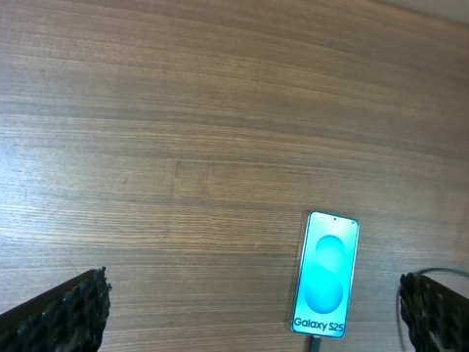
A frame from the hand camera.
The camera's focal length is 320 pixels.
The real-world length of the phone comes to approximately 0.144 m.
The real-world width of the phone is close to 0.068 m.
